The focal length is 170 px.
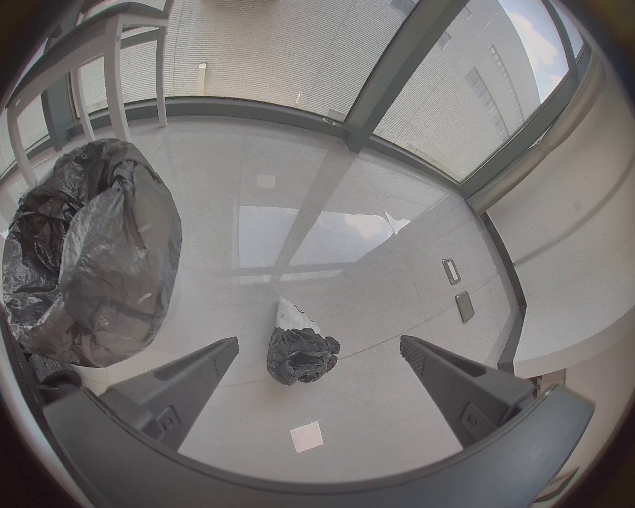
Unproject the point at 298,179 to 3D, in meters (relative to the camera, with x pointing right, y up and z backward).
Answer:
(-0.061, 0.238, -0.515)

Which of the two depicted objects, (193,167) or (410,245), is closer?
(193,167)

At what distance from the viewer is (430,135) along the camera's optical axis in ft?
2.908

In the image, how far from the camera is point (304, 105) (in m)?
0.658

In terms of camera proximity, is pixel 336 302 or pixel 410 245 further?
pixel 410 245

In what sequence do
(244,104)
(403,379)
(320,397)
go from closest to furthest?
(320,397)
(403,379)
(244,104)

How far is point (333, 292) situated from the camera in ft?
1.287

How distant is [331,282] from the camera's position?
1.317 ft

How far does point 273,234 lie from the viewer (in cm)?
39.4

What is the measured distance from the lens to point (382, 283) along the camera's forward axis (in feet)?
1.515

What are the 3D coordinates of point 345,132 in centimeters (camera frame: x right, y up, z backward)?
(13.8, 61.5, -74.3)

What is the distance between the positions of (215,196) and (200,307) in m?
0.264

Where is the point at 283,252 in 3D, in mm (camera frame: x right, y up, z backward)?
(-77, 6, -387)

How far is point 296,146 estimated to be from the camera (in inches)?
23.85

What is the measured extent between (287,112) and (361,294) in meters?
0.784

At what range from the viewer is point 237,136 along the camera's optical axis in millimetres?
516

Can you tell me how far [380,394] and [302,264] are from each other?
1.198ft

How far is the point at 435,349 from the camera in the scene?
0.066 meters

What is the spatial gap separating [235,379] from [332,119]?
1069mm

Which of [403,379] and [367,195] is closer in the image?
[403,379]

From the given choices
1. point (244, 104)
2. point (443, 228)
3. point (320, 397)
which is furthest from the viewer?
point (443, 228)

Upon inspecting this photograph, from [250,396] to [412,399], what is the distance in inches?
15.99

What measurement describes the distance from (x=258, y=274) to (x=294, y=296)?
3.57 inches
